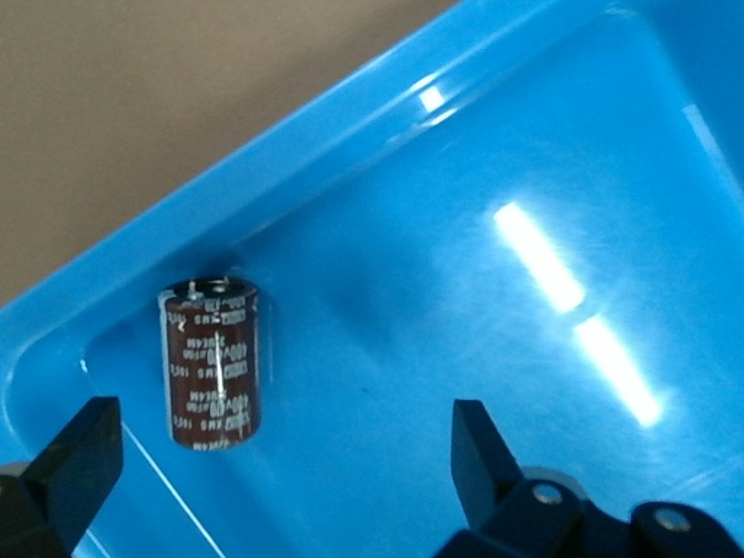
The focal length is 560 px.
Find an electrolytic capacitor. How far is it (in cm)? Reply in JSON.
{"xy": [209, 364], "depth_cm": 16.3}
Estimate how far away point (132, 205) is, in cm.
18.5
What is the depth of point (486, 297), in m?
0.182
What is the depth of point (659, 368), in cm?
18.4
